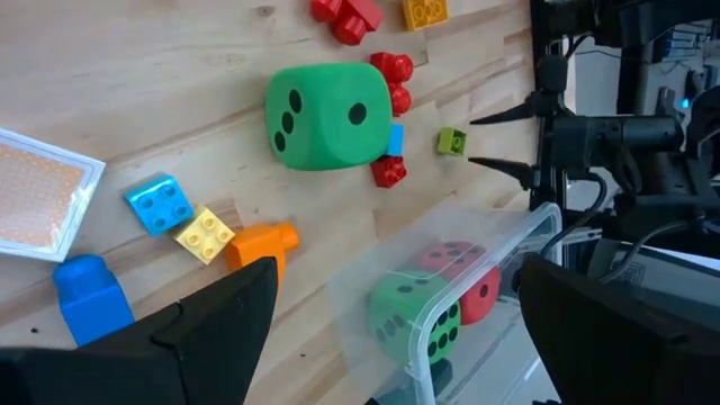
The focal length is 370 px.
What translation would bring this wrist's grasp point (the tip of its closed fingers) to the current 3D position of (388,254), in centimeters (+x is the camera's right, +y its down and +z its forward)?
(1.9, 3.7, 30.8)

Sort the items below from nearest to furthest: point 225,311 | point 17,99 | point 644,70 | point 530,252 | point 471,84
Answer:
point 225,311 → point 17,99 → point 530,252 → point 471,84 → point 644,70

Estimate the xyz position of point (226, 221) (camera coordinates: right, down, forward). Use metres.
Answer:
(-0.113, 0.013, 0.303)

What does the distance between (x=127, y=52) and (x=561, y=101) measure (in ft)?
1.36

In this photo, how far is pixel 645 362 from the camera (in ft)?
0.20

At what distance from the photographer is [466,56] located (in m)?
0.49

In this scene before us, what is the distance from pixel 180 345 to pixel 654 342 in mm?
79

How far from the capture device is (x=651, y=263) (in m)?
2.04

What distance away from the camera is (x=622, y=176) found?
367mm

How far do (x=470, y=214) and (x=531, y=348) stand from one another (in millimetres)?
177

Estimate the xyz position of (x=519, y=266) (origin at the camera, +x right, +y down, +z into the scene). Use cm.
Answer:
(20.0, 7.7, 46.5)

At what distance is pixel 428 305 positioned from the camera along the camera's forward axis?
10.90 inches

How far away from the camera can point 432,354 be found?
0.39 m

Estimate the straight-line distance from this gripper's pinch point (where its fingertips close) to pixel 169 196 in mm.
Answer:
204

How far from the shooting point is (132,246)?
259mm

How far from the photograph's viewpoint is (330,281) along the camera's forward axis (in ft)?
1.27

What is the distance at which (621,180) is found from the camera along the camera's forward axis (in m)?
0.37

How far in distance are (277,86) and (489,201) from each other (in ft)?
1.36

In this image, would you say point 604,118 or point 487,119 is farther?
point 487,119

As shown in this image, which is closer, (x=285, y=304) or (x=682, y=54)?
(x=285, y=304)

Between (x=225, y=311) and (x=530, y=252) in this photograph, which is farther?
(x=530, y=252)

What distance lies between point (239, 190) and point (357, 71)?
0.450ft

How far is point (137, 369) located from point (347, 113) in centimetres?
24.1

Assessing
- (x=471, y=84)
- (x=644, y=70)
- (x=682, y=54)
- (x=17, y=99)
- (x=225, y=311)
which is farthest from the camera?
(x=682, y=54)

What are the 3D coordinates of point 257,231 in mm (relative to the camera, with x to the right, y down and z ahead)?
(-88, 21, 303)

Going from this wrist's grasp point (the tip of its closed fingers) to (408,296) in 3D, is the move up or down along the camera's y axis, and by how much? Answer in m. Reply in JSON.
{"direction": "down", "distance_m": 0.059}

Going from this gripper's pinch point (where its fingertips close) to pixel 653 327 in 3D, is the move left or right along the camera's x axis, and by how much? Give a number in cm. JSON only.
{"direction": "right", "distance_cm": 4.0}
